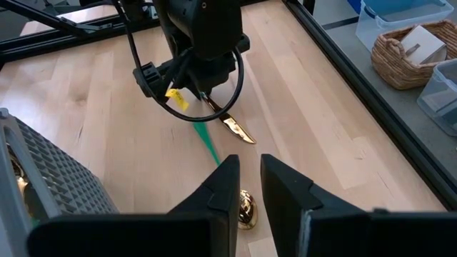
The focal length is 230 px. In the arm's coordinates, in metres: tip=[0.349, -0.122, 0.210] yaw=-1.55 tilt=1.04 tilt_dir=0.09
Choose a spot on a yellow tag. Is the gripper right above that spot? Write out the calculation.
Yellow tag: at (173, 93)
Where the gripper would land: (257, 255)
Gap right in the image ≈ -0.105 m
Gap up in the image ≈ 0.199 m
Image right, in the arm's axes = (cos(yaw), sin(yaw)) = (cos(-1.55), sin(-1.55)) = (0.021, -1.000)
Image up, in the arm's axes = (-sin(yaw), cos(yaw)) = (1.000, 0.021)
Move = gap right · image right + gap up · image up = -0.105 · (0.021, -1.000) + 0.199 · (1.000, 0.021) = (0.197, 0.109) m
New position = tip + move = (0.349, -0.122) + (0.197, 0.109) = (0.546, -0.013) m
Length of the move = √(0.197² + 0.109²) = 0.225 m
Lined up (within 0.02 m)? 0.225 ≥ 0.02, so no
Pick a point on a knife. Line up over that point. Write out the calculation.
Knife: at (227, 120)
Where the gripper would land: (257, 255)
Gap right in the image ≈ -0.033 m
Gap up in the image ≈ 0.199 m
Image right, in the arm's axes = (cos(yaw), sin(yaw)) = (cos(-1.55), sin(-1.55)) = (0.021, -1.000)
Image up, in the arm's axes = (-sin(yaw), cos(yaw)) = (1.000, 0.021)
Move = gap right · image right + gap up · image up = -0.033 · (0.021, -1.000) + 0.199 · (1.000, 0.021) = (0.198, 0.037) m
New position = tip + move = (0.349, -0.122) + (0.198, 0.037) = (0.547, -0.085) m
Length of the move = √(0.198² + 0.037²) = 0.201 m
Lined up already (within 0.02 m)? 0.201 ≥ 0.02, so no
